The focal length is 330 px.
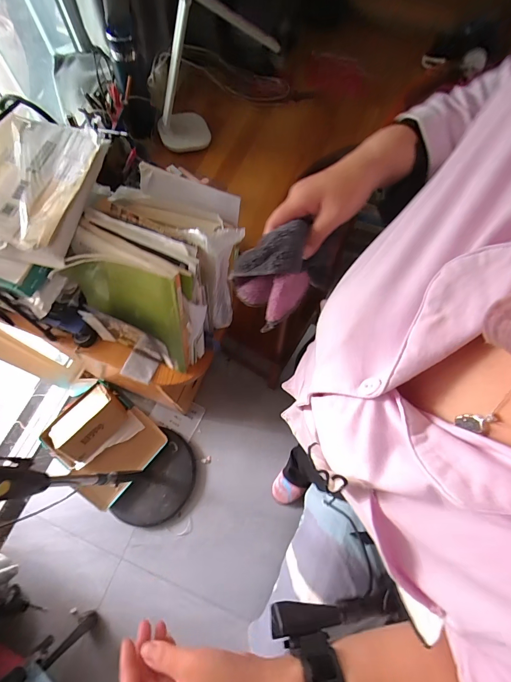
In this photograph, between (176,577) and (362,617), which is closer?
(362,617)

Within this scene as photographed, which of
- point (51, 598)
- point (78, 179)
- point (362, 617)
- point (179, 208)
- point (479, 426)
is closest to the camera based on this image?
point (479, 426)

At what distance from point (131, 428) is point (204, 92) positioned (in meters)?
1.207

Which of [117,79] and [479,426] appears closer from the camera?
[479,426]

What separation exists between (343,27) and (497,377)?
3.425 ft

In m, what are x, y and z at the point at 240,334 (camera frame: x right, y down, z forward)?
(-0.056, -0.023, 1.254)

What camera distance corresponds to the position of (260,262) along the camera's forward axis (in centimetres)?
36.1

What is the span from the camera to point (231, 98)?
952 mm

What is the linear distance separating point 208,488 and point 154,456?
0.845 ft

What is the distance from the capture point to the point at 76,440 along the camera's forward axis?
1262mm

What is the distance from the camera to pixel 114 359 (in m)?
0.792

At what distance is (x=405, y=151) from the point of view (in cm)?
32.5

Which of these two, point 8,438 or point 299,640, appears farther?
point 8,438

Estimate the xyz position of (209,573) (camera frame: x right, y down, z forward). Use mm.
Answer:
(-179, 892, 1287)

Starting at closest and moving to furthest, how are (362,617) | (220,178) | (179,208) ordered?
1. (179,208)
2. (362,617)
3. (220,178)

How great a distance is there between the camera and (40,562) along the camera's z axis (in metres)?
1.286

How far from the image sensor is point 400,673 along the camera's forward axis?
11.94 inches

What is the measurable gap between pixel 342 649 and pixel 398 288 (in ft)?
1.145

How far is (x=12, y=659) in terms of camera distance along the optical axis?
2.970 feet

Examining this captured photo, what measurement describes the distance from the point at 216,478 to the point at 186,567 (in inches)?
13.24

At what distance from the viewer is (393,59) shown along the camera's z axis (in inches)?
39.18

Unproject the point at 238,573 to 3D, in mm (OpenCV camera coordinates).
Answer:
(-66, 895, 1289)

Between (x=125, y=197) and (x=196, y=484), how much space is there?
1156 millimetres
